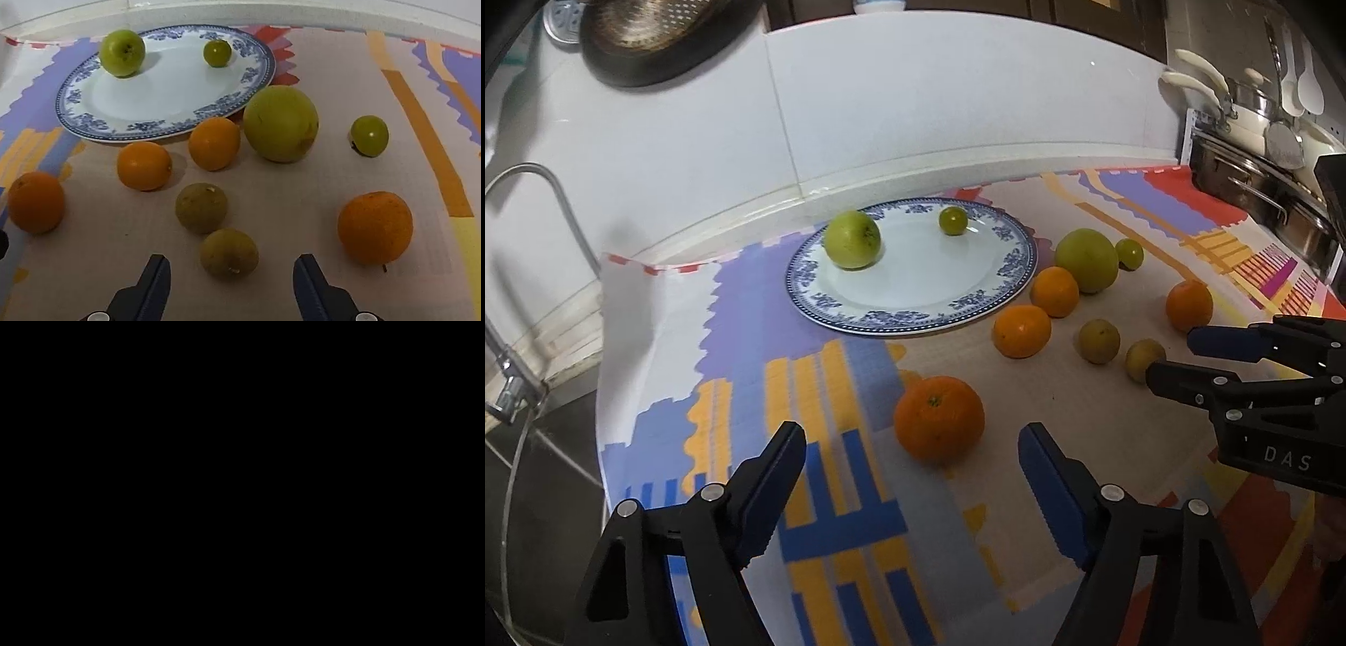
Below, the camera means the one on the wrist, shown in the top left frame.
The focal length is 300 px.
the depth at the small green fruit at x=369, y=134? [centimeters] Use a full sentence.
Relative to the camera, the small green fruit at x=369, y=134 sits at a depth of 19.3cm.

Exceeds 1cm in width: the brownish fruit at x=229, y=253? (Y/N)
Y

